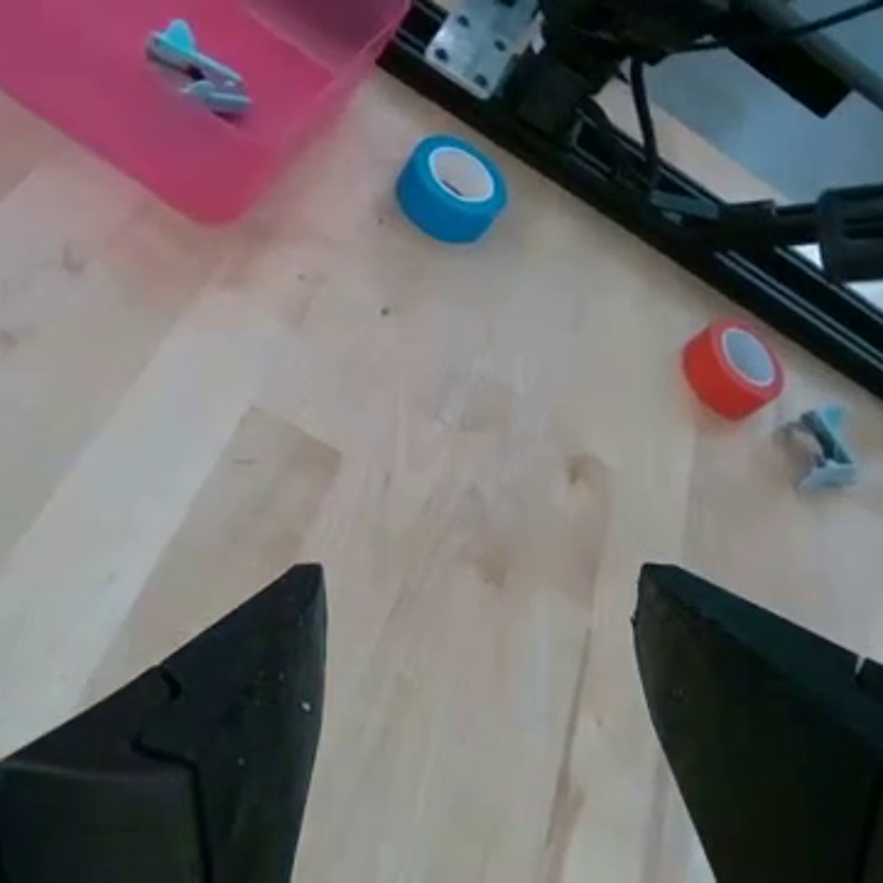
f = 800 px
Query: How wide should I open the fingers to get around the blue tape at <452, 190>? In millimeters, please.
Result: 61 mm.
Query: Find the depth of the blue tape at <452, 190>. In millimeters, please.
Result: 448 mm.
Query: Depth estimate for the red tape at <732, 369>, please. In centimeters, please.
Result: 48.2 cm.
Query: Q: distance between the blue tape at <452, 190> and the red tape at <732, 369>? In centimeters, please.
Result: 20.1 cm.
